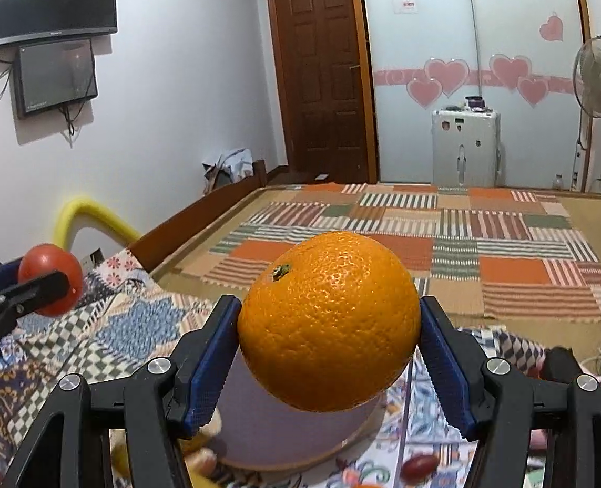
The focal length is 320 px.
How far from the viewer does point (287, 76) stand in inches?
103.38

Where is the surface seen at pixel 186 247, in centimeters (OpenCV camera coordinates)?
(-37.7, 1.4, 103.2)

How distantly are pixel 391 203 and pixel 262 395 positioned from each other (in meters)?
0.98

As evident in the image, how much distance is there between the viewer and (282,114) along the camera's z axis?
111.03 inches

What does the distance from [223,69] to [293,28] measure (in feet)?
2.71

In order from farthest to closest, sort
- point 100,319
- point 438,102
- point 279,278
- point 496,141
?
point 438,102
point 496,141
point 100,319
point 279,278

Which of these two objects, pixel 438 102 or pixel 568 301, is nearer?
pixel 568 301

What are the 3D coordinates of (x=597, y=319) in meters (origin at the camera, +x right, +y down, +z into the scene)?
(0.601, 0.171, 0.446)

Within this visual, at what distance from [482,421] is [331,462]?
0.656 ft

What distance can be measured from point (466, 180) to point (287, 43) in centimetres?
197.2

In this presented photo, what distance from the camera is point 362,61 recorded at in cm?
177.4

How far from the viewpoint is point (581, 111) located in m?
1.19

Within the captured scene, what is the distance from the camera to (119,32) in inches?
47.88

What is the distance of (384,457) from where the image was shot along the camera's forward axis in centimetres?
20.4

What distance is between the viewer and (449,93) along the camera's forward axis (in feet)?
5.59

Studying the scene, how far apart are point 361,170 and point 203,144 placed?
1.39 meters

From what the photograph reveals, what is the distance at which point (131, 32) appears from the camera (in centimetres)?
128.9

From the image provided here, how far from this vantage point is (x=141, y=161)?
154.6cm

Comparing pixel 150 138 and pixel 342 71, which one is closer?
pixel 150 138

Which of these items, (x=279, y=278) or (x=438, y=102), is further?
(x=438, y=102)

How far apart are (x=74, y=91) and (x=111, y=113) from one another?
0.29 metres

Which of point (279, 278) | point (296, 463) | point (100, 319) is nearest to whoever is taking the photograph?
point (279, 278)

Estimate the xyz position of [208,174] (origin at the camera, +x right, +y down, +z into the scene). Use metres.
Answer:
(-0.606, -0.449, 2.039)
